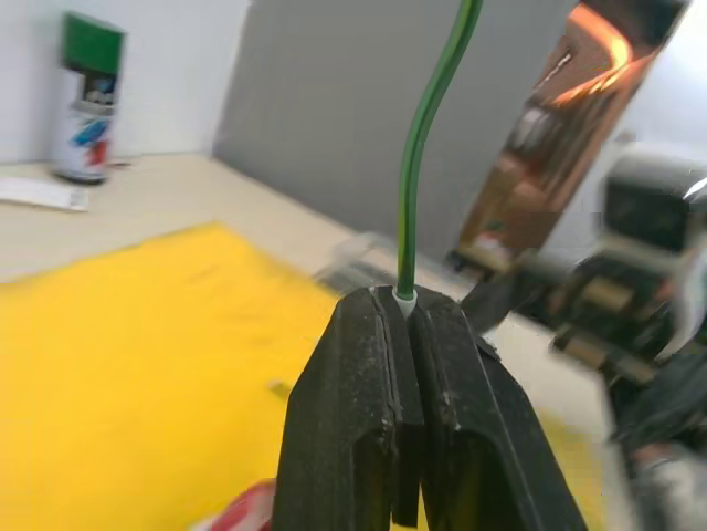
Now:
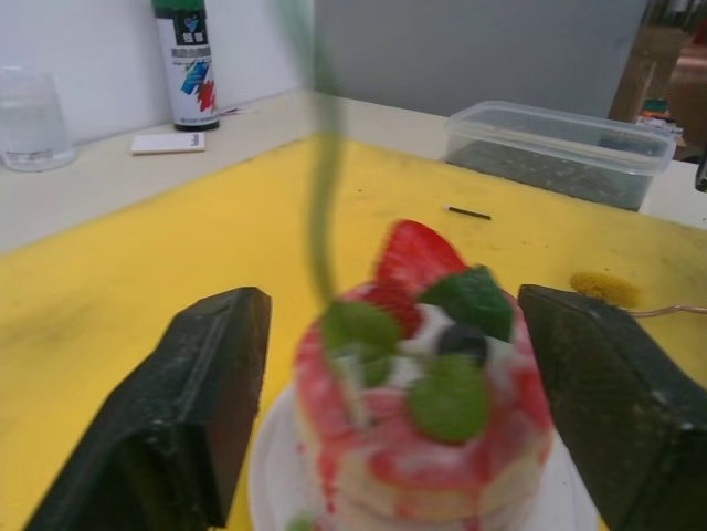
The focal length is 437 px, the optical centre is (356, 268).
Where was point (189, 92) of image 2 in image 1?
[78, 145]
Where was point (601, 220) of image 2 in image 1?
hidden
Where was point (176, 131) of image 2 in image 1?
[52, 178]
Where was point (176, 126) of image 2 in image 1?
[53, 173]
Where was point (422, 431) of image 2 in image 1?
out of view
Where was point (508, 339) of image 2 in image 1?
out of view
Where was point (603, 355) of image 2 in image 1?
on the gripper
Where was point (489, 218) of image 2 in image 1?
hidden
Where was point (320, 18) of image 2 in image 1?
[235, 95]
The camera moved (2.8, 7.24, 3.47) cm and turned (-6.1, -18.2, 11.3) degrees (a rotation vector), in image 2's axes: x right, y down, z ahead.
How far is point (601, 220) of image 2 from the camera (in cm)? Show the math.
Match in image 1: hidden, so can't triangulate
Estimated depth ≈ 36.9 cm
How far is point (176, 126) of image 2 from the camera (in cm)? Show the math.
Match in image 1: (53, 173)
Lens distortion: small
Corrected for the turn = (53, 173) rotated by (6.1, 18.2, -11.3) degrees = (207, 183)
Disparity in y = 183 − 126 = 57 px
Pixels from centre = 183 − 268 = -85 px
Depth = (focal length × move down − pixels from centre × move ahead) ÷ disparity = (437 × 7.24 − (-85) × 3.47) ÷ 57 = (3163.88 − (-294.95)) ÷ 57 = 3458.83 ÷ 57 = 60.7 cm
